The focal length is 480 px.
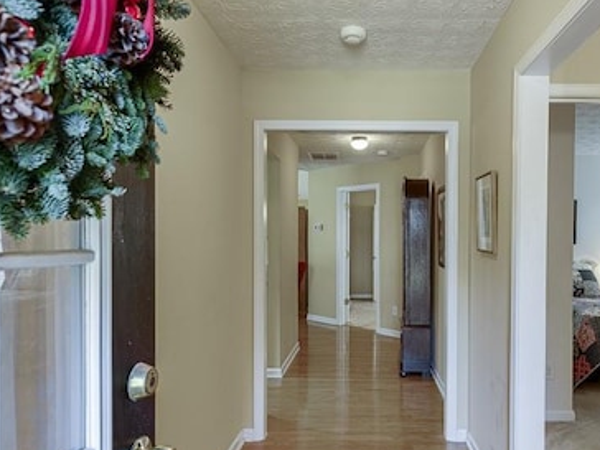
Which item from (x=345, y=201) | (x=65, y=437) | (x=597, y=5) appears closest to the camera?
(x=65, y=437)

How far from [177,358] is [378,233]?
4.98 m

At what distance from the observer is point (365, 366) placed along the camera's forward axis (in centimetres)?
493

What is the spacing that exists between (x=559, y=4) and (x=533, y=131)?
536 millimetres

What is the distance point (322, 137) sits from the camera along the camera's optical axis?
5.20 metres

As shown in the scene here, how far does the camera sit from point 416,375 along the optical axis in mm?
4615

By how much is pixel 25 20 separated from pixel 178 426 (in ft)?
6.44

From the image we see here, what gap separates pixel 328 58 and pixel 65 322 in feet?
8.19

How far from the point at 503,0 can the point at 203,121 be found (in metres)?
1.52

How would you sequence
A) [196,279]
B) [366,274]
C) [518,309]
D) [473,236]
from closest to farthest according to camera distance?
[518,309] < [196,279] < [473,236] < [366,274]

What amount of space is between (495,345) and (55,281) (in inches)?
84.9

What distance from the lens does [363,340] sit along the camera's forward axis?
20.2 ft

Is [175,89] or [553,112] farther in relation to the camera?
[553,112]

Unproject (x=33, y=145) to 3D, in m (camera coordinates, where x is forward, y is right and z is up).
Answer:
(0.50, -0.25, 0.07)

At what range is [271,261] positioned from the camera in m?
4.46

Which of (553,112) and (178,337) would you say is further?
(553,112)

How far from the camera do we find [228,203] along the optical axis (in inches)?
115

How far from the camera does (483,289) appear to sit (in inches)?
104

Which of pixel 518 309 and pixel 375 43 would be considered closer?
pixel 518 309

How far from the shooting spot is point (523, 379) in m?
1.97

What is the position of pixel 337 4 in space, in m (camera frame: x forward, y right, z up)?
(2.29, 0.19, 1.03)

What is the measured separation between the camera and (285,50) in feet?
9.47

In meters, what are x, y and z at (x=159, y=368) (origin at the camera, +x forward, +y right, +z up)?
(1.91, -0.53, -0.55)
